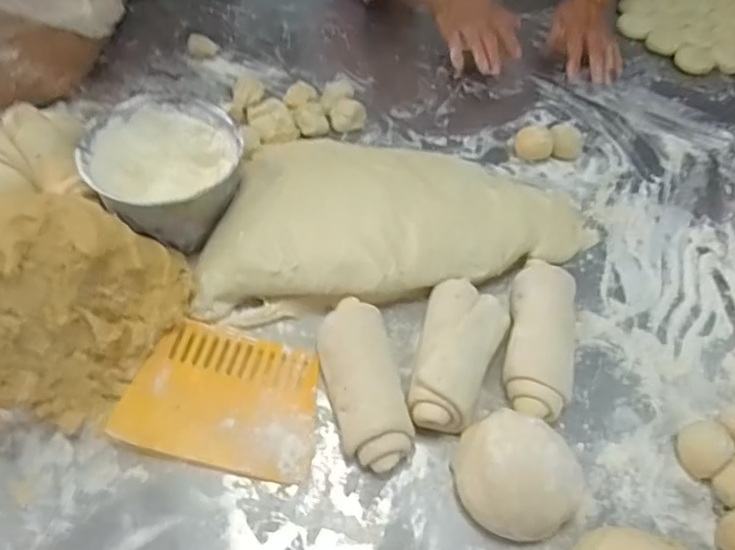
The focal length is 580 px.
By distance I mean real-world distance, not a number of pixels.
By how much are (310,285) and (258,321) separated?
0.06m

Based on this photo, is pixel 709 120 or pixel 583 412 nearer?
pixel 583 412

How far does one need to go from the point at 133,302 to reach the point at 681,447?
504 mm

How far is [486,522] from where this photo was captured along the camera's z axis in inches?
17.82

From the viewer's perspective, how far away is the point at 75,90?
29.35 inches

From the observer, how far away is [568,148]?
2.409 ft

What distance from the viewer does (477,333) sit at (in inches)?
20.82

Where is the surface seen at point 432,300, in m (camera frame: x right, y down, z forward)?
(0.064, 0.025, 0.573)

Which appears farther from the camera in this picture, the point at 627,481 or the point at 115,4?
the point at 115,4

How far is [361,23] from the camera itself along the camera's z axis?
3.006 ft

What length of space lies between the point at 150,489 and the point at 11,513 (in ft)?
0.34

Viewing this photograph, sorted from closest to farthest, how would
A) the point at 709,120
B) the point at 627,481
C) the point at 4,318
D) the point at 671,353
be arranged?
the point at 4,318 → the point at 627,481 → the point at 671,353 → the point at 709,120

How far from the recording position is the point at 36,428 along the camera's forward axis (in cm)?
49.2

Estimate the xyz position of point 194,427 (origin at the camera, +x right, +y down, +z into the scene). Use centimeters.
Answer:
(-14.5, 12.8, 49.1)

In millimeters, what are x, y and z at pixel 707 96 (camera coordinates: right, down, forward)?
(500, -262, 856)

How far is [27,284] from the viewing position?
46.9cm

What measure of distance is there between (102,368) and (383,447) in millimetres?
250

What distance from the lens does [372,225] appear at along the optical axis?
1.905 ft

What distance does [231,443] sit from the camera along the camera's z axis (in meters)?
0.49

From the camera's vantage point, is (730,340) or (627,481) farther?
(730,340)

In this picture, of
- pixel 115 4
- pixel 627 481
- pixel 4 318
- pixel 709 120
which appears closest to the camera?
pixel 4 318

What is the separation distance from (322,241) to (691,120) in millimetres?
595

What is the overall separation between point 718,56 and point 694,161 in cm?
26.4
